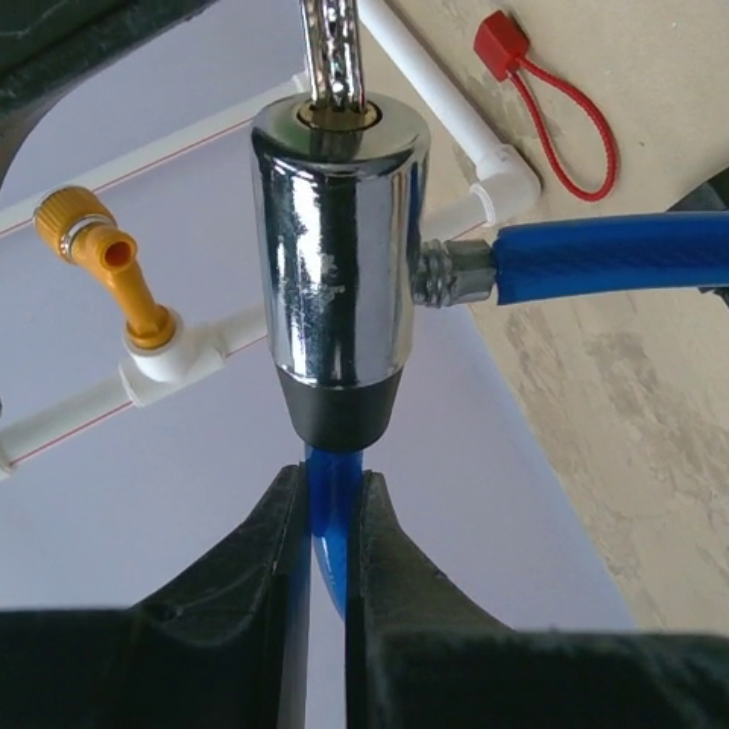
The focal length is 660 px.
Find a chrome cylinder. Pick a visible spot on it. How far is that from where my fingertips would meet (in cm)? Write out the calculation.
Where the fingertips would meet: pixel (334, 477), depth ≈ 14.8 cm
Chrome cylinder: pixel (339, 178), depth ≈ 8.3 cm
Ahead = object depth − fingertip depth = 8.3 − 14.8 = -6.5 cm
Right of the fingertips ≈ 0.4 cm
Down from the fingertips ≈ -4.8 cm
Straight-line distance = √(ahead² + right² + down²) = √((-6.5)² + 0.4² + (-4.8)²) = 8.1 cm
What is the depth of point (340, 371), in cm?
10.4
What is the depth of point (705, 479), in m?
0.470
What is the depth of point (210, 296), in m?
0.766
